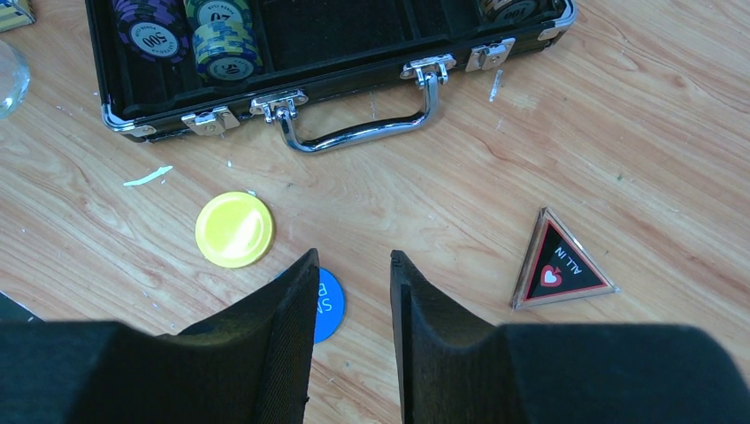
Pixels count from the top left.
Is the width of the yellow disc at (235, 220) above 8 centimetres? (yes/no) no
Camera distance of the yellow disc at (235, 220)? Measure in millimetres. It's roughly 247 millimetres from the lens.
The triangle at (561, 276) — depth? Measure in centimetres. Depth: 24.4 centimetres.
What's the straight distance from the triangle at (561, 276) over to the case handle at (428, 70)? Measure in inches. 6.1 inches or so.
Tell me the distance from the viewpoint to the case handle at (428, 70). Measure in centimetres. Depth: 23.6 centimetres.
